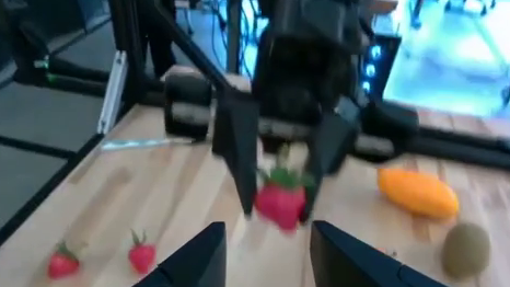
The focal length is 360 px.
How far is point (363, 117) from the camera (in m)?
0.27
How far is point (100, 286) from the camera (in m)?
0.41
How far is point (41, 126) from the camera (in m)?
2.09
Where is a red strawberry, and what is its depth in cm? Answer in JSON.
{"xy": [65, 264], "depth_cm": 41.0}
